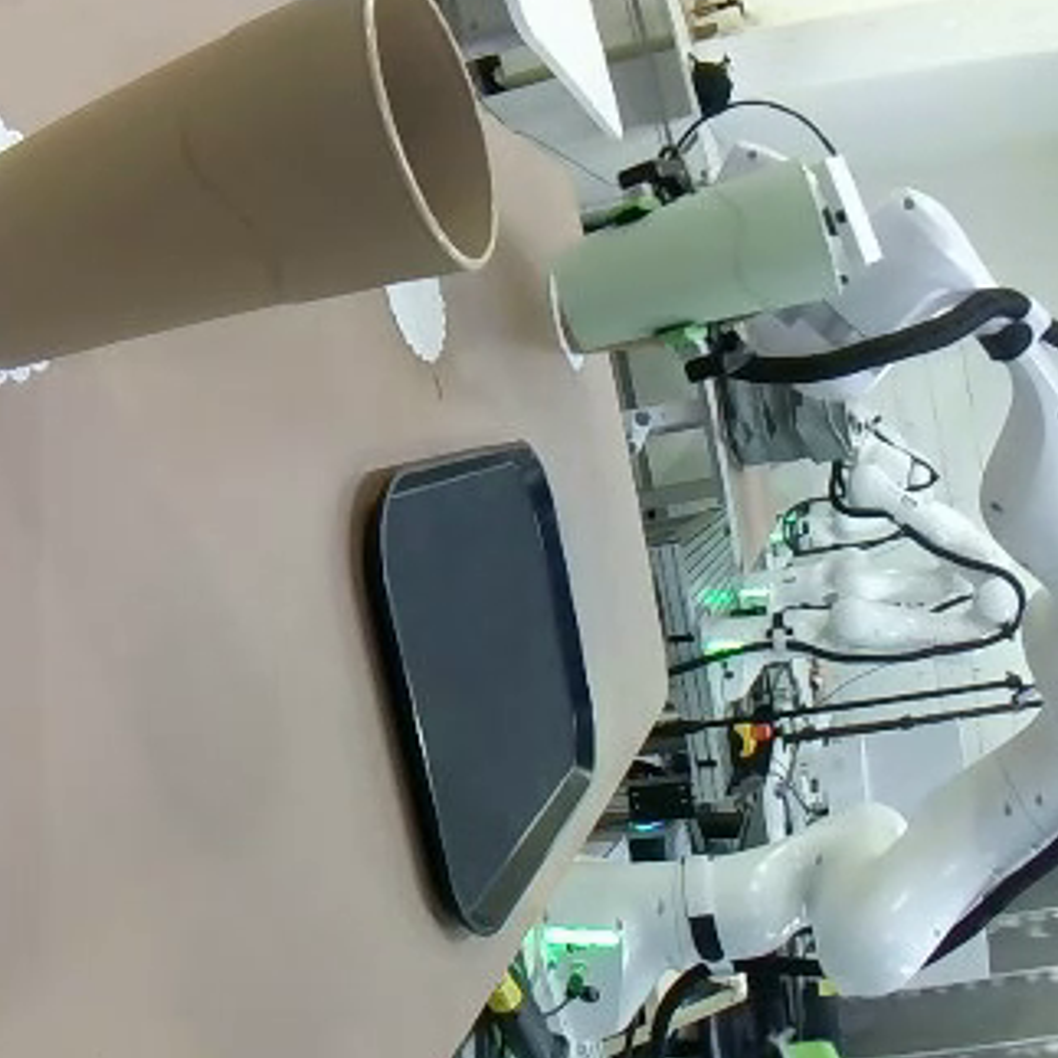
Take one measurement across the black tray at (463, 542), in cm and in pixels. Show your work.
True size ≈ 26.1 cm
Opposite edges: (443, 461), (527, 882)
Size in the image = √((527 - 443)² + (882 - 461)²) = 429 px
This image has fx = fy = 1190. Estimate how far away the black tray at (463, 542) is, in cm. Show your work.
Depth = focal length × true size / size in the image = 1190 × 26.1 / 429 = 72.4 cm
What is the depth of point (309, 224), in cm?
27.8
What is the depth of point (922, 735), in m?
2.75
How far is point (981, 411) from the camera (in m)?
3.49
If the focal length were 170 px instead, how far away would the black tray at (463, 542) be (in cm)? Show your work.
Depth = focal length × true size / size in the image = 170 × 26.1 / 429 = 10.3 cm
